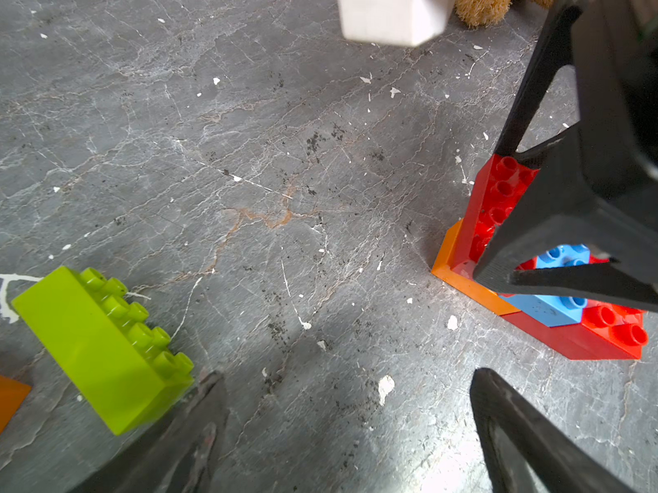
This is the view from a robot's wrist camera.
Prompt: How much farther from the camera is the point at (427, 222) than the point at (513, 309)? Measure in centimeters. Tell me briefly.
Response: The gap is 3.0 centimetres.

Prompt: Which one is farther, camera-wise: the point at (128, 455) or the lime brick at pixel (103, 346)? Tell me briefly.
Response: The lime brick at pixel (103, 346) is farther.

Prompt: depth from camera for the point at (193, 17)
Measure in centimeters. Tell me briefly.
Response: Looks like 22.3 centimetres.

